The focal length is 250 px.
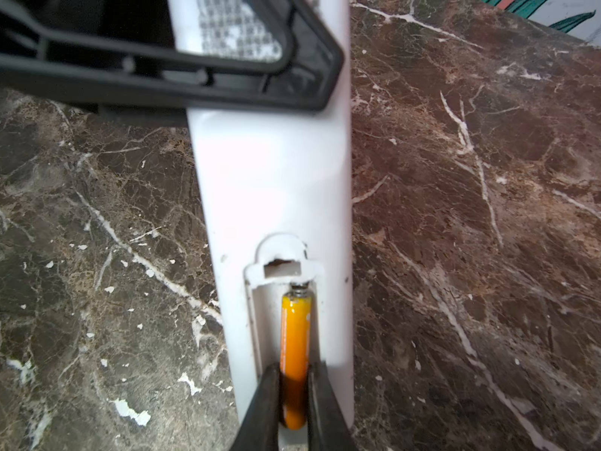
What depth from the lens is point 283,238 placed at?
3.08 inches

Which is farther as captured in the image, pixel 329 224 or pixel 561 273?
pixel 561 273

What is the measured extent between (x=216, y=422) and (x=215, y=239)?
0.516ft

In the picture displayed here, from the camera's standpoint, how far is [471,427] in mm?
163

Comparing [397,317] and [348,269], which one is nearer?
[348,269]

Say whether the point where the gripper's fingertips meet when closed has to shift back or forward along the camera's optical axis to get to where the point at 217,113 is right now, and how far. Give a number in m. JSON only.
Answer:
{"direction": "back", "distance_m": 0.022}

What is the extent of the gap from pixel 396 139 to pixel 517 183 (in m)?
0.112

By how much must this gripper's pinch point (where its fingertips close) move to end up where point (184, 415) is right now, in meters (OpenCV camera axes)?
(-0.078, 0.072, 0.079)

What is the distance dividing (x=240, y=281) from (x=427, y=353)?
166mm

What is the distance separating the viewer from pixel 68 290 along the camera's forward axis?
0.215 m

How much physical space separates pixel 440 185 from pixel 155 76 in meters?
0.243

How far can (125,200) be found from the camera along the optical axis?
0.826 ft

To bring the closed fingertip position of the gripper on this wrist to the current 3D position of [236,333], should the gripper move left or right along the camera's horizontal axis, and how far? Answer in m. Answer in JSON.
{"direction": "left", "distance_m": 0.017}

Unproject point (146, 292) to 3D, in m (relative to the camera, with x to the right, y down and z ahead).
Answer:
(-0.132, 0.054, 0.210)

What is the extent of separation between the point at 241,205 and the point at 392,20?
1.291ft

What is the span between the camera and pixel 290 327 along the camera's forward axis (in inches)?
3.24

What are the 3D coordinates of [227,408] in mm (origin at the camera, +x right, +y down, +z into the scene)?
(-52, 121, 173)

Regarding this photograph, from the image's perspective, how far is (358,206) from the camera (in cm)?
23.5

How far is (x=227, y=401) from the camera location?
175mm

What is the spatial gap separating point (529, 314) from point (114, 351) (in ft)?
1.043

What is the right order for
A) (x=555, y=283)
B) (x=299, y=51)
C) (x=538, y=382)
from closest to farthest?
(x=299, y=51) < (x=538, y=382) < (x=555, y=283)

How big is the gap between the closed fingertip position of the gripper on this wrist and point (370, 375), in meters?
0.111

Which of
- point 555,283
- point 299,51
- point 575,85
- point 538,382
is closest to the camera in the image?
point 299,51

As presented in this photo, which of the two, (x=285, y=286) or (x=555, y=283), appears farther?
(x=555, y=283)

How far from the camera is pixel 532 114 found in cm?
26.9

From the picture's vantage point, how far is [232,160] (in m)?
0.073

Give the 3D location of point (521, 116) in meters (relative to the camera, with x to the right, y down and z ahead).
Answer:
(0.224, -0.103, 0.268)
